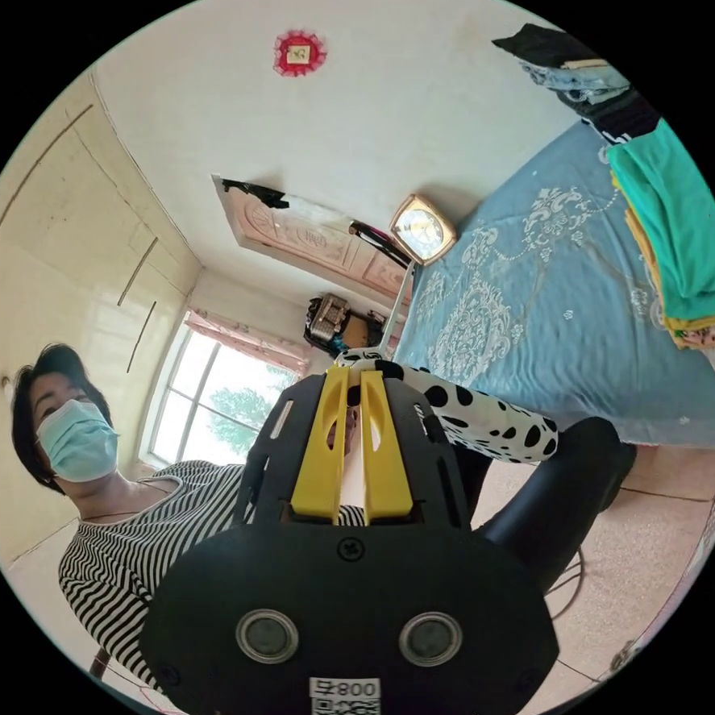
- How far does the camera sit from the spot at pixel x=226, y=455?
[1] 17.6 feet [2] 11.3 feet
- 2
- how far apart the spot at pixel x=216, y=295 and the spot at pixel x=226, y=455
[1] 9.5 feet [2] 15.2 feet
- 1
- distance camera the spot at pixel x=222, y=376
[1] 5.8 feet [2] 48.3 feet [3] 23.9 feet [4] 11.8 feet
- 4
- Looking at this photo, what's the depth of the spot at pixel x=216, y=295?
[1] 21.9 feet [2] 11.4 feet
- 2
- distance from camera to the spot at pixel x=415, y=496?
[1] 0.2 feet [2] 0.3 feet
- 1
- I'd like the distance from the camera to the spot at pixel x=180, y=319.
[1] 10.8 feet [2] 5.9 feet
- 1
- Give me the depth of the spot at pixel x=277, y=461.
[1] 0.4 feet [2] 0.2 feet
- 2
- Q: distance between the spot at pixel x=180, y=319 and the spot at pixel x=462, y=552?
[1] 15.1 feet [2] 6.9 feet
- 1
